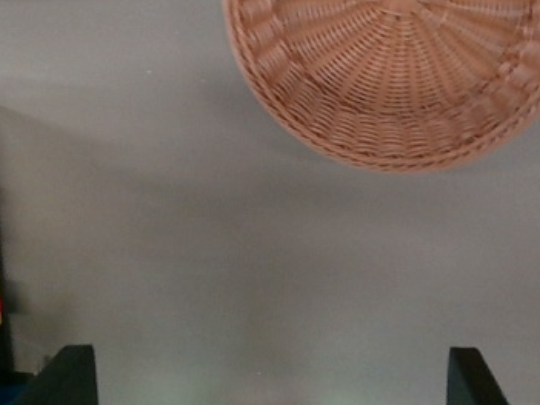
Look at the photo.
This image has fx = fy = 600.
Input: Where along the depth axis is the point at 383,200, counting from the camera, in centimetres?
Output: It's about 58.8 centimetres away.
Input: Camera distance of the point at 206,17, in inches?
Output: The depth is 21.5 inches.
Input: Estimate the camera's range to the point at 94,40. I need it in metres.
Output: Looks like 0.575 metres.
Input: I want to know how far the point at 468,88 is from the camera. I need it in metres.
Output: 0.515 metres.
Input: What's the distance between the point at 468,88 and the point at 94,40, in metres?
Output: roughly 0.353 metres
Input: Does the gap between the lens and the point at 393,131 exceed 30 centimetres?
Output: yes
